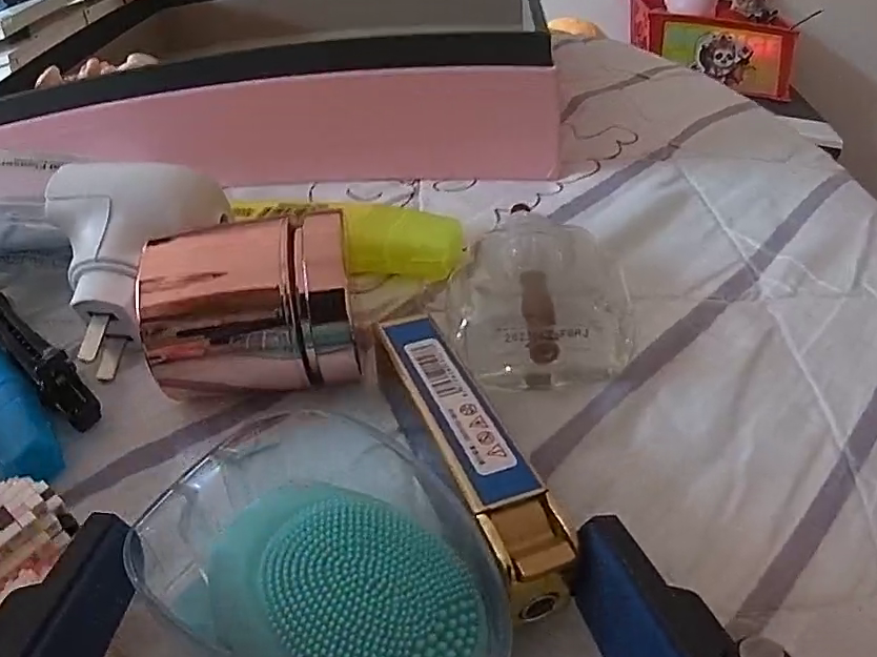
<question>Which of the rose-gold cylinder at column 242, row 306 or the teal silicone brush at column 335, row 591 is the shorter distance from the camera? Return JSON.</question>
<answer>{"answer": "teal silicone brush"}</answer>
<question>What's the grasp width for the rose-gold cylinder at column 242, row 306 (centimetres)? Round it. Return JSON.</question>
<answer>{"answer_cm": 5}</answer>
